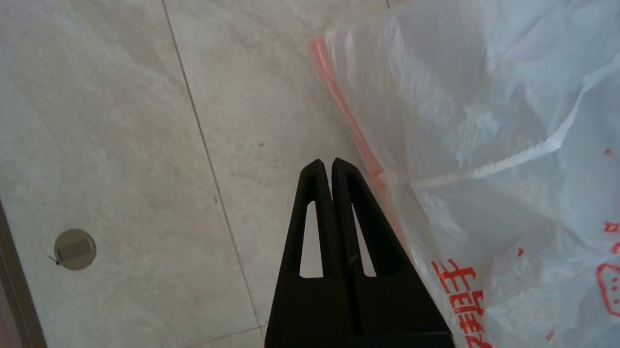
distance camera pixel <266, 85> 50.0 cm.
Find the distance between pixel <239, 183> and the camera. 49.8 cm.
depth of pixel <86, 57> 48.2 cm.
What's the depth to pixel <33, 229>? 47.9 cm.
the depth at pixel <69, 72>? 48.1 cm.
